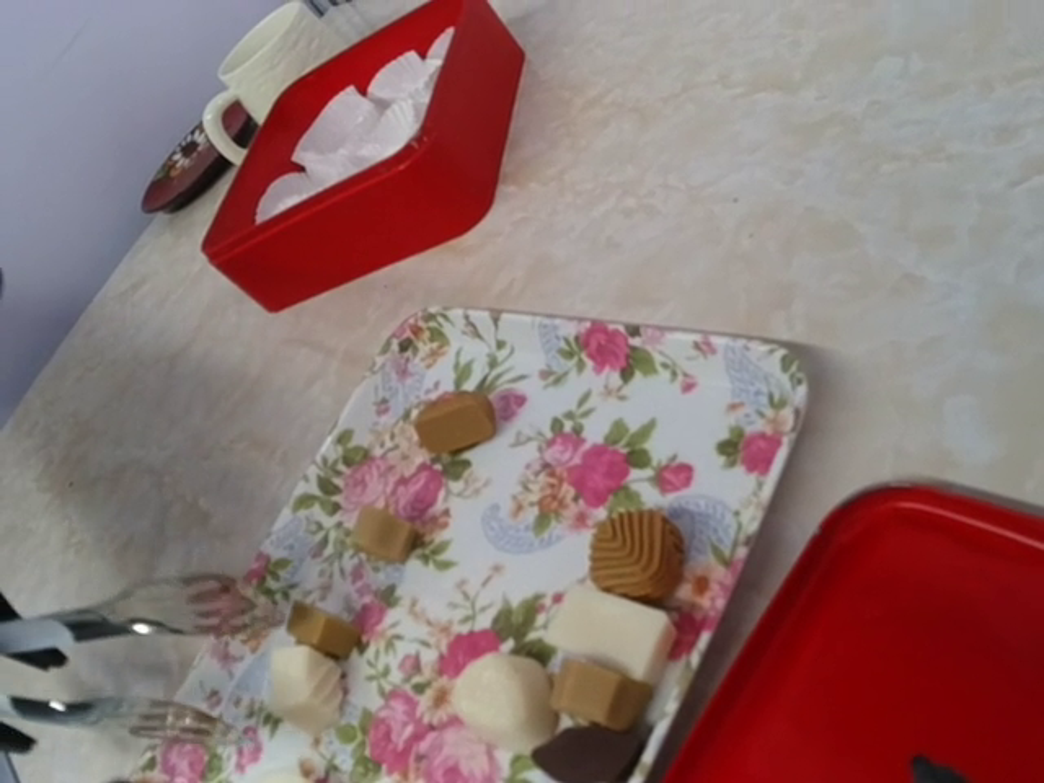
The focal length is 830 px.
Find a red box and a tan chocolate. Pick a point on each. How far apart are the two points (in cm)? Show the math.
Red box: pixel (421, 196), depth ≈ 42.2 cm
Tan chocolate: pixel (454, 423), depth ≈ 33.0 cm
Offset across the image ≈ 11.6 cm
Depth offset = 42.2 − 33.0 = 9.2 cm
Straight-line distance = √(offset across the image² + depth offset²) = √(11.6² + 9.2²) = 14.8 cm
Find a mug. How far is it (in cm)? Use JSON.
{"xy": [287, 41], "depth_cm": 59.8}
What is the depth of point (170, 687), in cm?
36.9
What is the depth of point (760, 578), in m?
0.24
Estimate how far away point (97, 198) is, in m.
0.81
